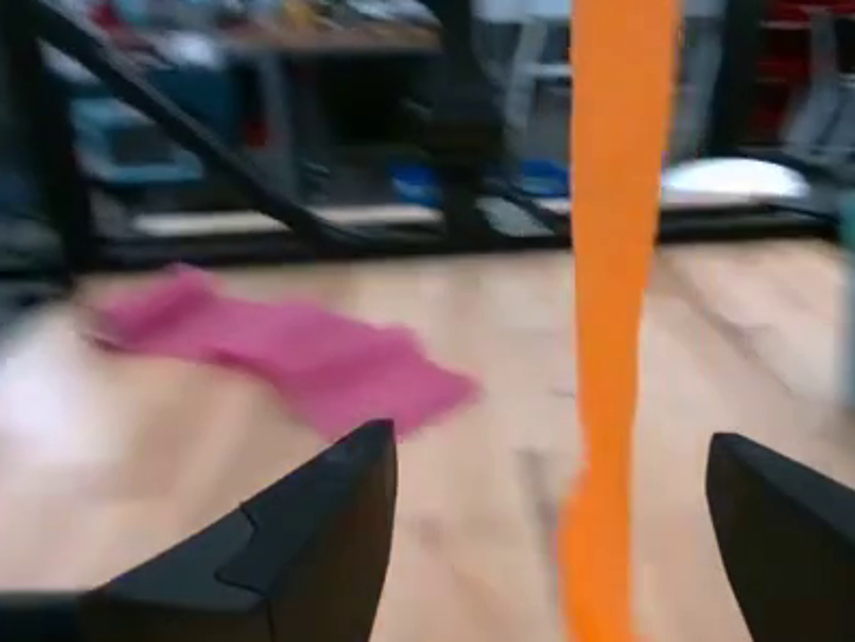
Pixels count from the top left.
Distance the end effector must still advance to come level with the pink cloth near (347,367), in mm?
Approximately 317mm

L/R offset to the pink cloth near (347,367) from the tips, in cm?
Left 10.4cm

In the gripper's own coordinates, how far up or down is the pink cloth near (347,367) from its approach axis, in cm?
Down 12.1cm

